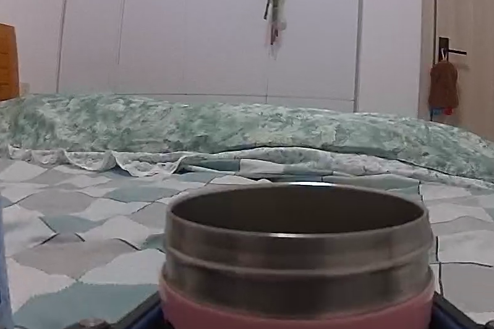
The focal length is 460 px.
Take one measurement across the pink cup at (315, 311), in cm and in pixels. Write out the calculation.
Physical span ~ 6.6 cm
Edges: (163, 309), (430, 313)
Span in pixels = sqrt((430 - 163)**2 + (313 - 309)**2) = 267 px
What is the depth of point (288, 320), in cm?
9.3
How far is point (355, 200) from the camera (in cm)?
13.7
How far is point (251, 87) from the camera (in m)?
2.247
